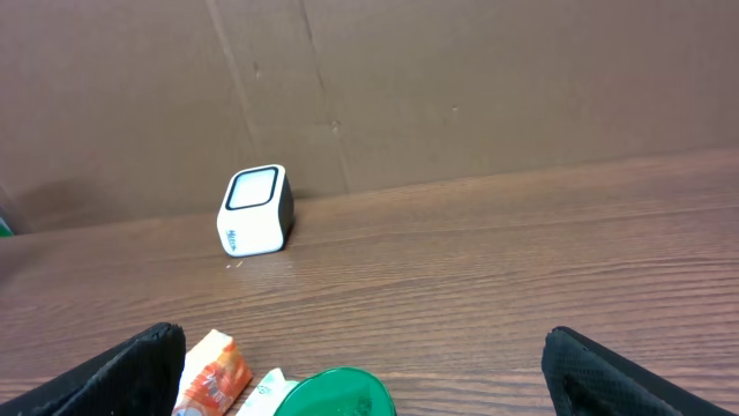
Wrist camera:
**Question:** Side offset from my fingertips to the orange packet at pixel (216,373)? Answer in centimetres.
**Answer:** 11.7 to the left

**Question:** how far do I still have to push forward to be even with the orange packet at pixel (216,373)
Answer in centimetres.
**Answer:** 13.7

